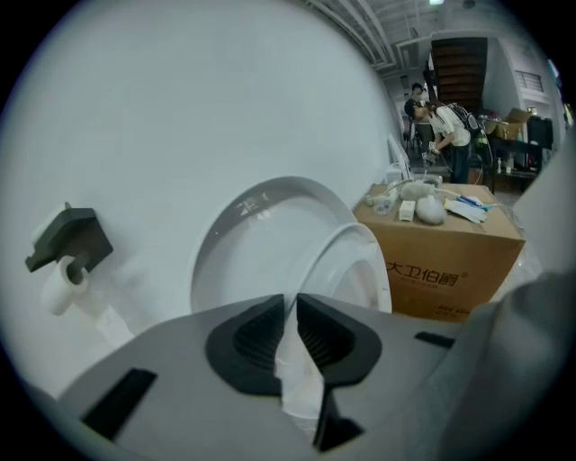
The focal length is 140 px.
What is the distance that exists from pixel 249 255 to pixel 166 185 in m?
0.236

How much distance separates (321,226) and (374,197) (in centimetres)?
58.6

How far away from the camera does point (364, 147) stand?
781 millimetres

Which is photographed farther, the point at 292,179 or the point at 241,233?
the point at 292,179

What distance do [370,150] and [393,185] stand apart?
37.1cm

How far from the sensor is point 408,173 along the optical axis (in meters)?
0.890

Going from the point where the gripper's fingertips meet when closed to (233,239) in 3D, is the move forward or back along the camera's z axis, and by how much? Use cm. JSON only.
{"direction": "forward", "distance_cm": 4.3}

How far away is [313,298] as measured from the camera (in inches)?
3.83

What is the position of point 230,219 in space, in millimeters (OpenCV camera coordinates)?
(-64, -11, 142)

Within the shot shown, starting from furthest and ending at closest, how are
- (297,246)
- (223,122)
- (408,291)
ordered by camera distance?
(408,291) → (223,122) → (297,246)

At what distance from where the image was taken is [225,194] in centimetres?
29.4

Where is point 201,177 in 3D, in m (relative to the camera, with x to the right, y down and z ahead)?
(-0.190, -0.112, 0.254)

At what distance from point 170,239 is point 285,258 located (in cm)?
24.3

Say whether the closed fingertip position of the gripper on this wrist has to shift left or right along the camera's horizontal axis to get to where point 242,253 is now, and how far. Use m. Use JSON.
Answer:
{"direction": "left", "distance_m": 0.064}

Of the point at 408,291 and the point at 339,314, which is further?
the point at 408,291

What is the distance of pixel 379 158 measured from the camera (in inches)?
40.31

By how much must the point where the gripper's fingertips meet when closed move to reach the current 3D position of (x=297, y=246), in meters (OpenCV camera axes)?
(0.006, -0.027, 0.103)

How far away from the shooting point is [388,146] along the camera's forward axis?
1.296 m

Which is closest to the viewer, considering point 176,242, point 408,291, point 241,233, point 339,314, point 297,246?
point 339,314

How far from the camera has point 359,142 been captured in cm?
73.1

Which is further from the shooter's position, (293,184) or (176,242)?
(176,242)

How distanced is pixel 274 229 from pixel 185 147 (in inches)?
10.48

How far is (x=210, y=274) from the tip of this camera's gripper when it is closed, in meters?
0.092

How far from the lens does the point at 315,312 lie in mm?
80

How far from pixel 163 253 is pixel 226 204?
0.234 meters

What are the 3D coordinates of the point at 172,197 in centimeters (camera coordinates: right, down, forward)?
(-23.7, -6.5, 22.2)

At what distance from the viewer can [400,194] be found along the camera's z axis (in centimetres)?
59.3
